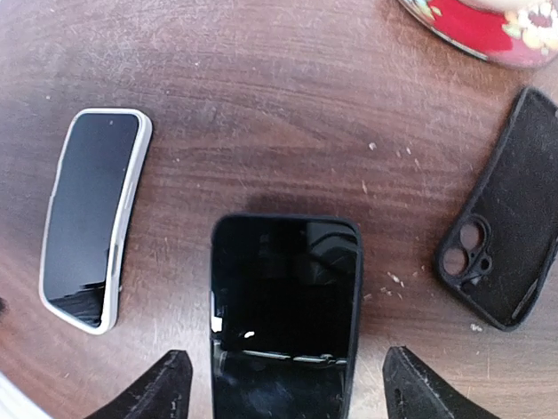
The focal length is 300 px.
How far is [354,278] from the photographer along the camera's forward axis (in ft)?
0.433

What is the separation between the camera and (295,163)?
16.9 centimetres

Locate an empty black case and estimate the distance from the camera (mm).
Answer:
[504, 226], 142 mm

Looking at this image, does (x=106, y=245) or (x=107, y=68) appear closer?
(x=106, y=245)

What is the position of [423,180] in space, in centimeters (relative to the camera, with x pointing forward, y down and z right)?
(15.7, -1.7, 8.2)

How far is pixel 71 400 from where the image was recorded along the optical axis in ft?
0.560

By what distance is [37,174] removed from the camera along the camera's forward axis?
200 mm

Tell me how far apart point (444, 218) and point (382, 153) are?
0.169ft

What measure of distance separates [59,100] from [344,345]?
287 millimetres

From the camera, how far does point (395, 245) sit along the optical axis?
0.155m

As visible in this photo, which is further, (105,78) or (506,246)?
(105,78)

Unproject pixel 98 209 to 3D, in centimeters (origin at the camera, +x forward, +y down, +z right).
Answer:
(17.2, 0.0, -11.7)

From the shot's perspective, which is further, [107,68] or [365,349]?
[107,68]

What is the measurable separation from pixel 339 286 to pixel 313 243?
24 mm

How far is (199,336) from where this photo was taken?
0.164 m

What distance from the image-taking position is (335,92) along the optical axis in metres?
0.171

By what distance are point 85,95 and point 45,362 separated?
0.227 meters

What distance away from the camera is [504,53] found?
146mm
